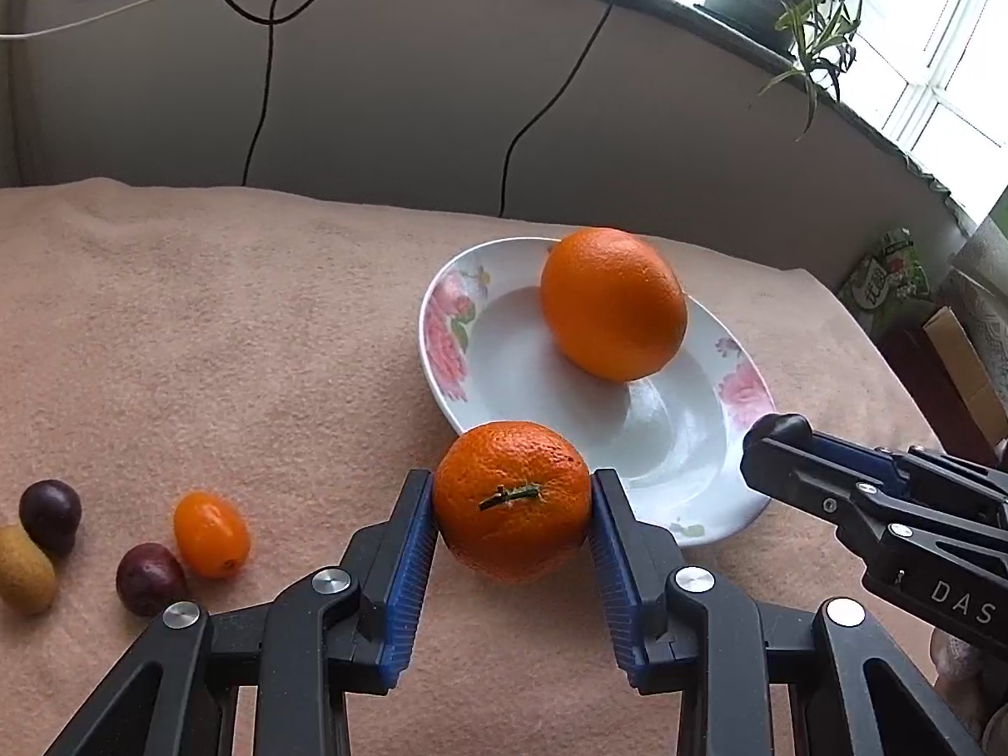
Prompt: If you rotated the image a full 360 degrees, which side of the kumquat at column 211, row 534 would the large orange at column 613, row 303 be on, right or left?
Response: right

Prompt: Splitting the picture with one vertical line so the kumquat at column 211, row 534 and the large orange at column 613, row 303 land on different sides, which side gets the large orange at column 613, row 303: left or right?
Response: right

Prompt: Suppose a sheet of paper hides the photo's left half. Would most of the flowered white plate at column 673, row 457 be hidden?
Response: no

Prompt: In a smallest-to-largest lineup, would putting the large orange at column 613, row 303 before the kumquat at column 211, row 534 be a mistake?
Response: yes

Prompt: If a background remover erased everything farther away than the nearer of the kumquat at column 211, row 534 and the large orange at column 613, row 303, would the kumquat at column 211, row 534 survive?
Response: yes

Prompt: If a lidar swept both from the same distance, which of the kumquat at column 211, row 534 or the large orange at column 613, row 303 would it hit with more beams?
Response: the large orange

